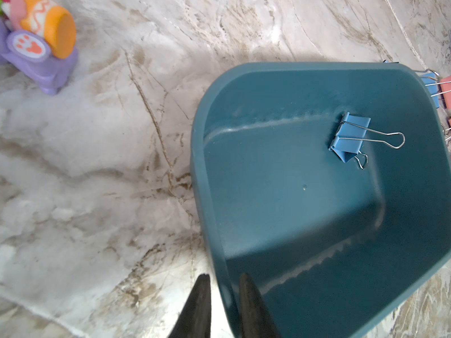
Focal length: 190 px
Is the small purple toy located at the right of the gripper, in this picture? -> No
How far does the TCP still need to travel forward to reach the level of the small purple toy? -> 47 millimetres
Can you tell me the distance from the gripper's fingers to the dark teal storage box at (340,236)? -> 160 millimetres
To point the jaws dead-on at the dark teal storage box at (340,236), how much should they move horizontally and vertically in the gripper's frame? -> 120 millimetres right, 57 millimetres down
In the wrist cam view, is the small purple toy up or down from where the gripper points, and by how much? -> 99 millimetres up
